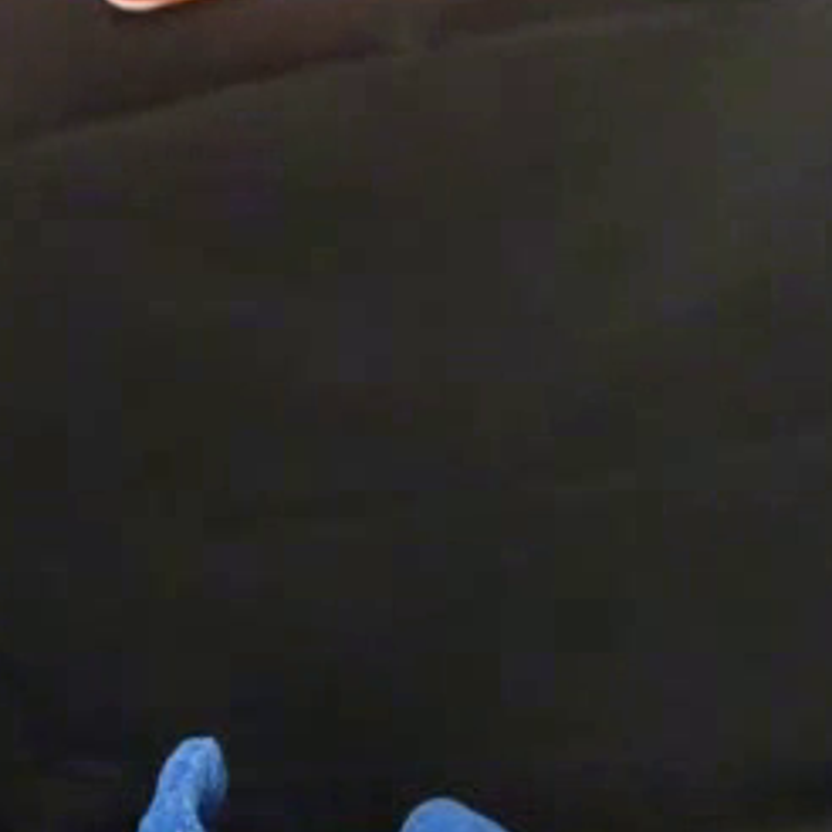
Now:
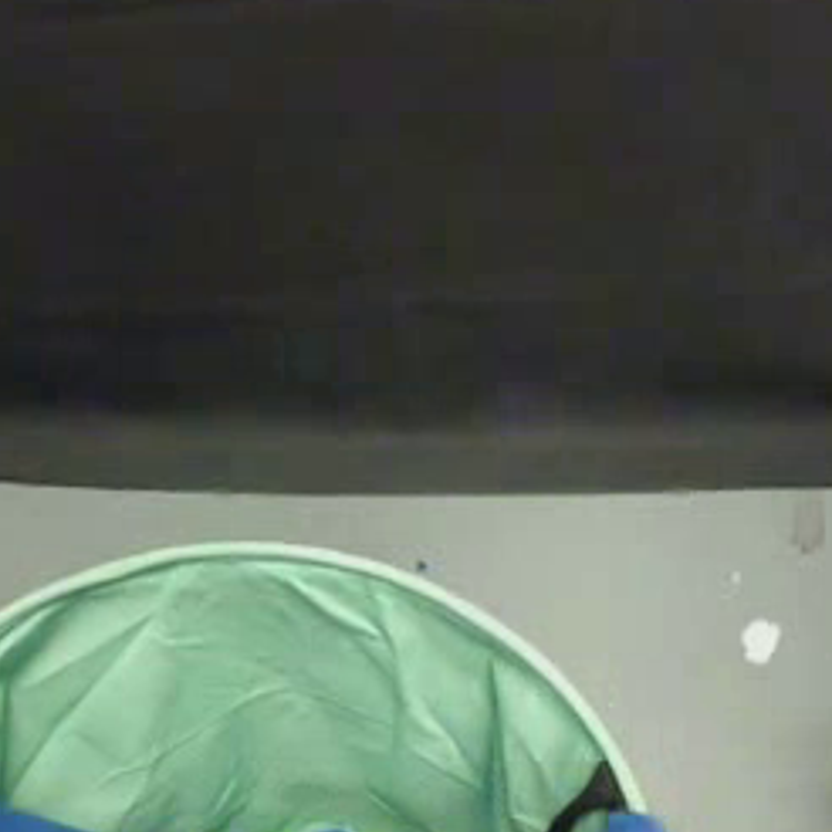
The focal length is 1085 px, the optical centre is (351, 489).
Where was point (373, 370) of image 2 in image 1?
[541, 812]
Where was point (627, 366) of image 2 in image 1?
[782, 785]
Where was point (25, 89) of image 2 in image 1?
[194, 583]
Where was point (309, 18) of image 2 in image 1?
[448, 512]
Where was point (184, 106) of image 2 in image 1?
[342, 595]
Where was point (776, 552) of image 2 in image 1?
out of view
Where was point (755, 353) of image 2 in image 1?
out of view
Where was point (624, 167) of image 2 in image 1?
[755, 612]
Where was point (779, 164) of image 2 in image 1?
out of view
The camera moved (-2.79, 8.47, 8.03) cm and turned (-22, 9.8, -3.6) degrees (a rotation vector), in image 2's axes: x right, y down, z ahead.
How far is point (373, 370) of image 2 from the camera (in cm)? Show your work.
In image 1: (541, 812)
Lens distortion: too large to triangulate
Estimated depth ≈ 103.1 cm
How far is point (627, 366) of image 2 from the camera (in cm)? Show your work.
In image 1: (782, 785)
Lens distortion: too large to triangulate
Estimated depth ≈ 103.4 cm
